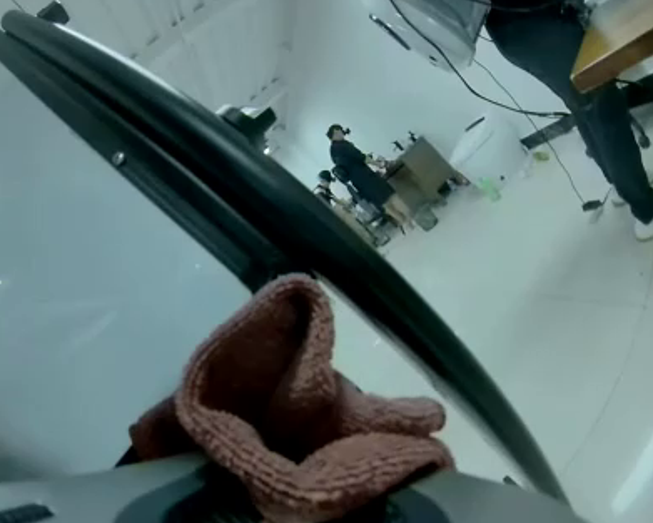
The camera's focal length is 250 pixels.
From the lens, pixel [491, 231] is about 158.6 centimeters away.
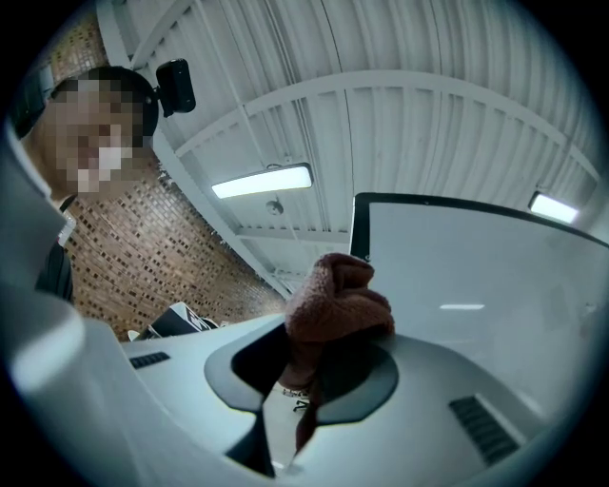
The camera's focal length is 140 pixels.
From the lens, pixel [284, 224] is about 216.0 centimeters away.
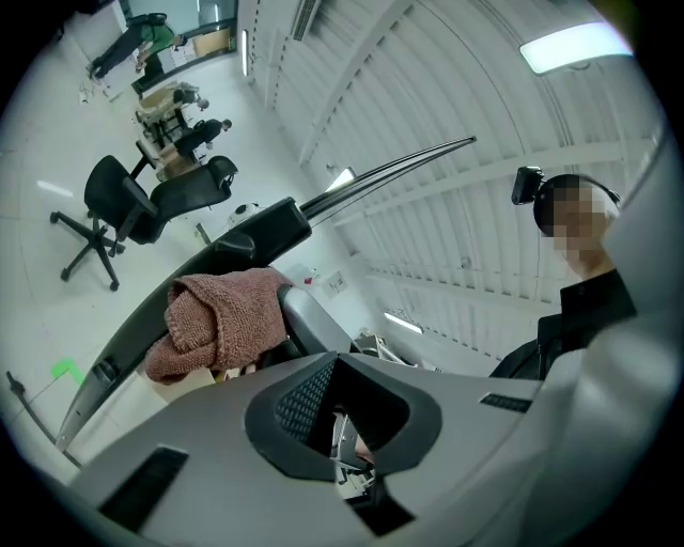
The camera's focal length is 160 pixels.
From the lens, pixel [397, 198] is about 193.7 centimeters away.
